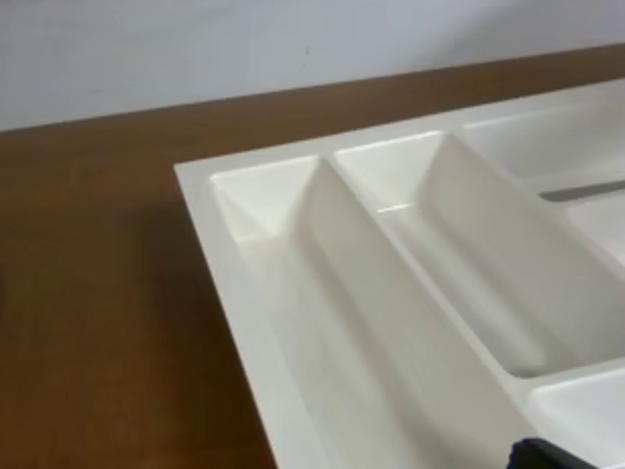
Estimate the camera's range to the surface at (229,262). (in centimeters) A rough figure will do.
32 cm.

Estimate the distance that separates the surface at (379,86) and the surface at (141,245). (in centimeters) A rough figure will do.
29 cm.

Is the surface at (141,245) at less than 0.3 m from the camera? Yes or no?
No.

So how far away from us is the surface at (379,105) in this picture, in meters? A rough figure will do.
0.58 m.

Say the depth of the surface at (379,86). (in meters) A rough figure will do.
0.61 m.

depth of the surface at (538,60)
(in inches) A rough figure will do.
26 in.

